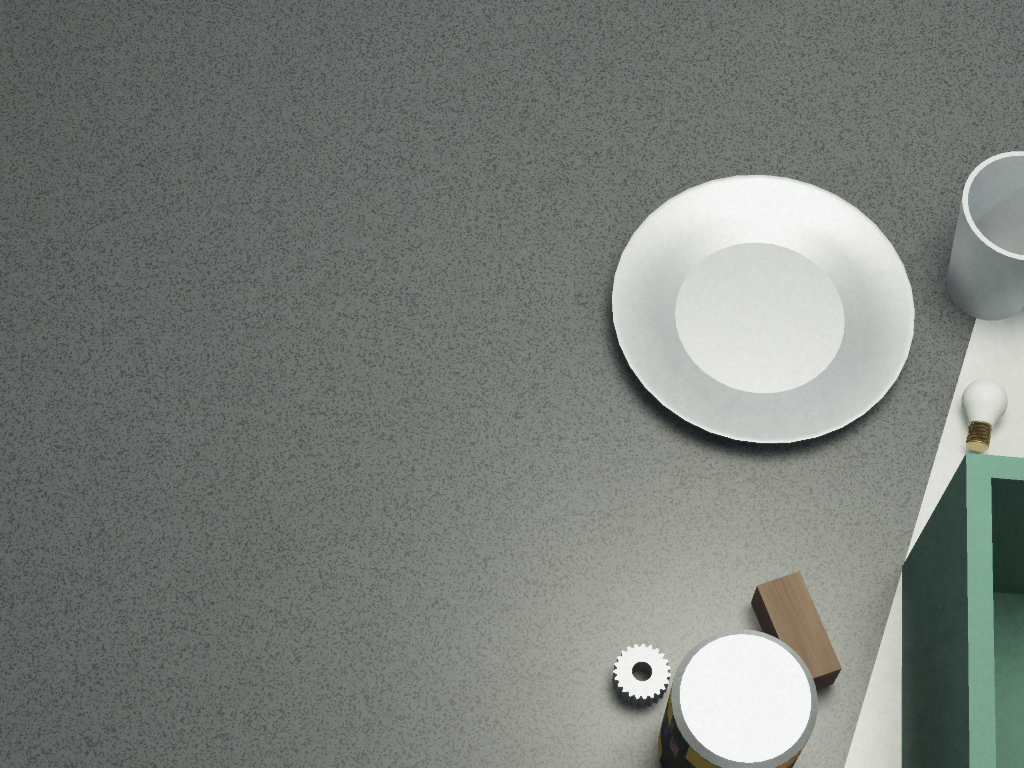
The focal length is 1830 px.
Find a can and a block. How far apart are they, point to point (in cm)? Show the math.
Can: pixel (738, 705), depth ~ 92.2 cm
Block: pixel (797, 625), depth ~ 102.1 cm
Offset in the image plane ~ 5.3 cm
Depth offset = 102.1 - 92.2 = 9.9 cm
Straight-line distance = sqrt(offset in the image plane**2 + depth offset**2) = sqrt(5.3**2 + 9.9**2) = 11.2 cm
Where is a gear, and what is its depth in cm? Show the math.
Pixel: (647, 665)
Opposite edges: (637, 705), (645, 647)
Span in pixels = sqrt((645 - 637)**2 + (705 - 647)**2) = 59 px
Physical span ~ 3.3 cm
Distance from the camera = focal length * physical span / span in pixels = 1830 * 3.3 / 59 = 102.4 cm
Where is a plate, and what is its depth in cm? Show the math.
Pixel: (763, 308)
Opposite edges: (613, 309), (913, 309)
Span in pixels = 913 - 613 = 300 px
Physical span ~ 18.3 cm
Distance from the camera = focal length * physical span / span in pixels = 1830 * 18.3 / 300 = 111.6 cm
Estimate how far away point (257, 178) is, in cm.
118.2
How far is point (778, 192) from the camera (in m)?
1.155
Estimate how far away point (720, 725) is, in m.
0.918
